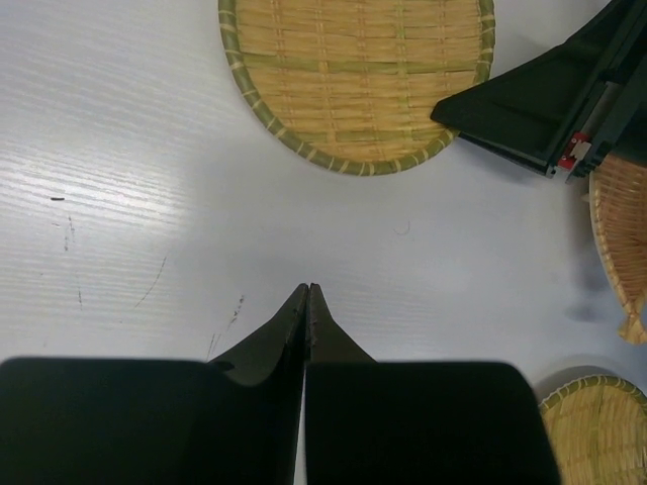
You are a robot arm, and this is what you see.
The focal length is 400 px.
(1) Which of the spot at pixel (612,457) or the spot at pixel (505,49) is the shorter distance from the camera?
Solution: the spot at pixel (505,49)
(2) Tell me how far it is between the spot at pixel (613,230) and the spot at pixel (518,160).
Solution: 11.1 centimetres
(3) From the spot at pixel (115,117), how far is the spot at pixel (612,457)?
Solution: 48.8 centimetres
(4) 17 centimetres — is the spot at pixel (613,230) closer than that to the camera?
Solution: no
(5) please estimate depth for the spot at pixel (518,160)
Solution: 26.3 centimetres
